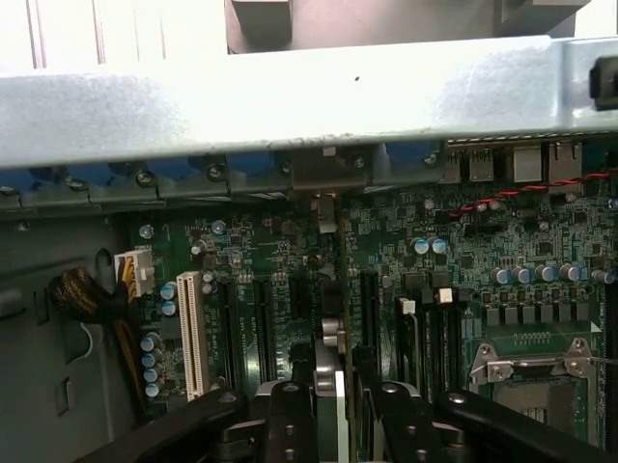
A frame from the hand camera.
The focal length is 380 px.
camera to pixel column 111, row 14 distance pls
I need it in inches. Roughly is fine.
9 inches

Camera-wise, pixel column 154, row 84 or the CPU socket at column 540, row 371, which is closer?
pixel column 154, row 84

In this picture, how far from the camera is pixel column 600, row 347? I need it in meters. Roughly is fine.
0.22 meters

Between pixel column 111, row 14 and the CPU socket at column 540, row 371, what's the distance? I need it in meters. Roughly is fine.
0.33 meters

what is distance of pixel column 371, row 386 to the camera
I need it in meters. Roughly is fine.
0.11 meters

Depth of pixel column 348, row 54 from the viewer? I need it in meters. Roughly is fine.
0.07 meters

